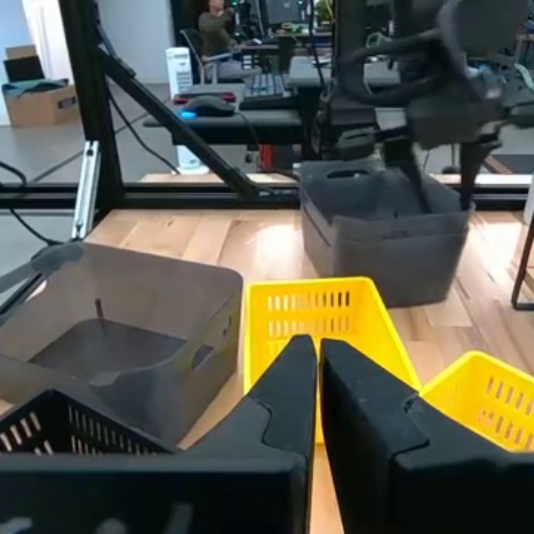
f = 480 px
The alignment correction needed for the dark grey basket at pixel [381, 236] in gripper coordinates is 0.085m to the right and 0.071m down.
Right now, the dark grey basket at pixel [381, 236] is 0.350m from the gripper tips.
